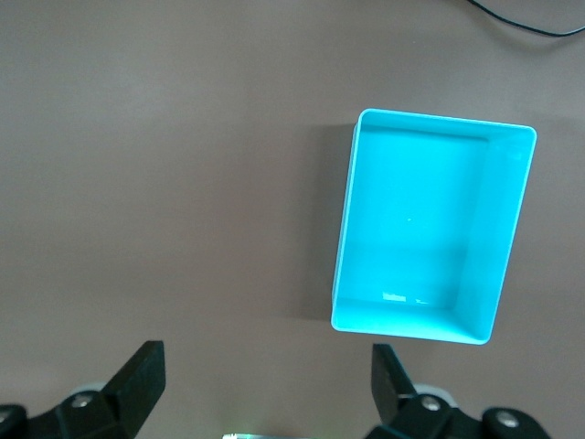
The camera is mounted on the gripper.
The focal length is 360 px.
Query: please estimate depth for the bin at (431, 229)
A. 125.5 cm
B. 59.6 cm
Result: B. 59.6 cm
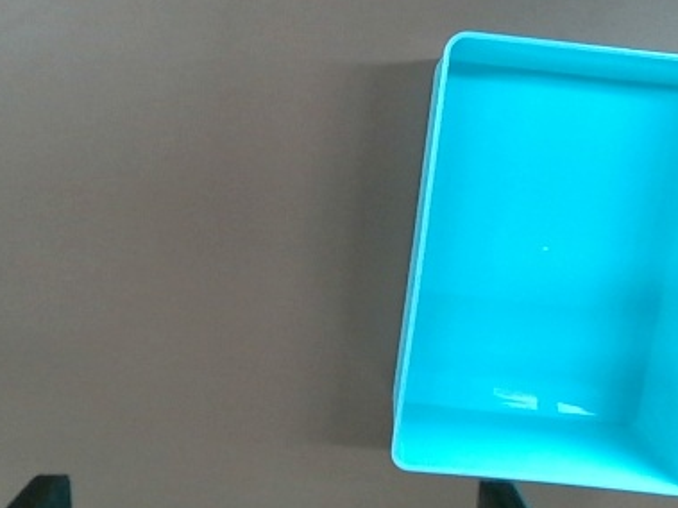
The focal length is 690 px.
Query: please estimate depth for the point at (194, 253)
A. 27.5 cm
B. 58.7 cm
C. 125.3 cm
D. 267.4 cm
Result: B. 58.7 cm
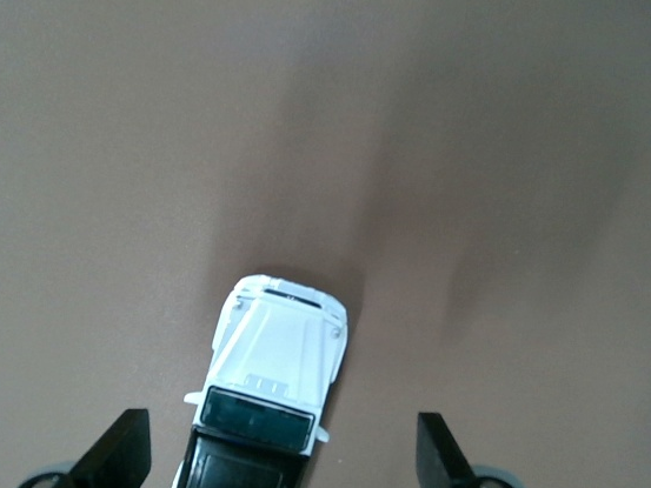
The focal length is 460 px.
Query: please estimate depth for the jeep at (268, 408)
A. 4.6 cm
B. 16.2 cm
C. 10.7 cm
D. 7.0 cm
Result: B. 16.2 cm
